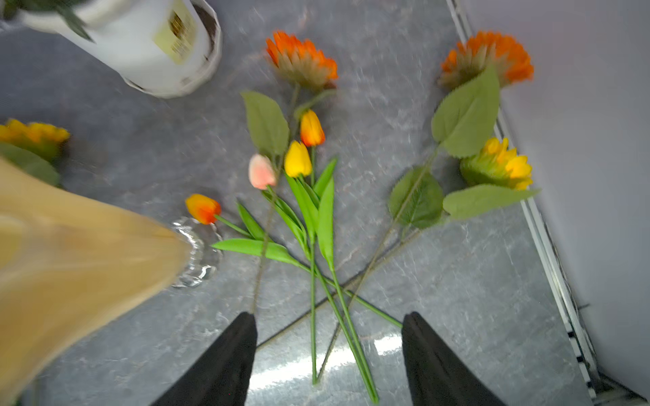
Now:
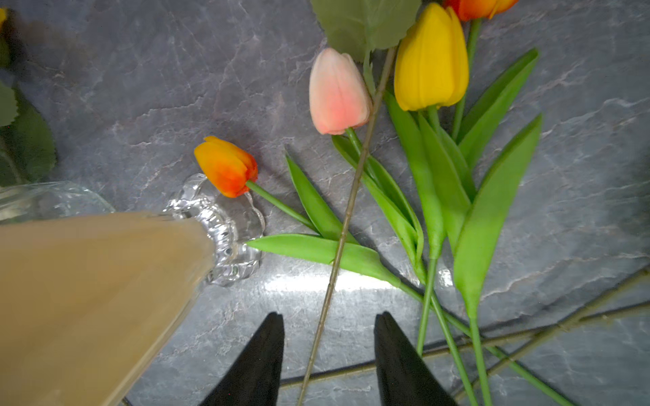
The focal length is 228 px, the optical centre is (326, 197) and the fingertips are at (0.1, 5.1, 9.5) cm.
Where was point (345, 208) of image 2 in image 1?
[269, 226]
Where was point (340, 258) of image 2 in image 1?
[265, 250]
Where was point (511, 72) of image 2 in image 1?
[329, 163]
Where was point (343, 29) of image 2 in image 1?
[264, 147]
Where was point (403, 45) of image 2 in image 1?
[286, 154]
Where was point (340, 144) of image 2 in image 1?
[264, 194]
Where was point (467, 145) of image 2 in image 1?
[317, 190]
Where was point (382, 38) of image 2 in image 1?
[279, 150]
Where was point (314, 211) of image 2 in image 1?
[251, 227]
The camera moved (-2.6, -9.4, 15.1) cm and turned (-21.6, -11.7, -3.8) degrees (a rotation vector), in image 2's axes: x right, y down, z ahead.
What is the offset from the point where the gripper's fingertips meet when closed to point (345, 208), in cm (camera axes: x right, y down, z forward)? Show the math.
In image 1: (269, 226)
Lens distortion: small
Corrected for the turn = (269, 226) rotated by (21.6, 11.7, 3.8) degrees = (317, 137)
Disparity in y = 137 - 208 = -71 px
Pixels from centre = 137 - 197 = -60 px
Depth = (focal length * move down - pixels from centre * move ahead) / disparity = (228 * (-9.4) - (-60) * 15.1) / (-71) = (-2143.2 - (-906)) / (-71) = -1237.2 / (-71) = 17.4 cm
Right of the camera = (x - centre x) * depth / focal length = (345 - 326) * 17.4 / 228 = 1.4 cm
Down from the camera = (y - centre y) * depth / focal length = (208 - 197) * 17.4 / 228 = 0.8 cm
From the fingertips = (right, down, depth) - fingertips = (1.4, 0.8, 17.4) - (0.1, 5.1, 9.5) = (1.3, -4.3, 7.9) cm
Between the fingers? no
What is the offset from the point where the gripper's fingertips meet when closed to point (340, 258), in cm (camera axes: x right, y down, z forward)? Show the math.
In image 1: (265, 250)
Lens distortion: small
Corrected for the turn = (265, 250) rotated by (21.6, 11.7, 3.8) degrees = (313, 160)
Disparity in y = 160 - 258 = -98 px
Pixels from centre = 160 - 197 = -37 px
Depth = (focal length * move down - pixels from centre * move ahead) / disparity = (228 * (-9.4) - (-37) * 15.1) / (-98) = (-2143.2 - (-558.7)) / (-98) = -1584.5 / (-98) = 16.2 cm
Right of the camera ~ 1.0 cm
Down from the camera ~ 4.1 cm
From the fingertips = (right, down, depth) - fingertips = (1.0, 4.1, 16.2) - (0.1, 5.1, 9.5) = (0.9, -1.0, 6.7) cm
Between the fingers? no
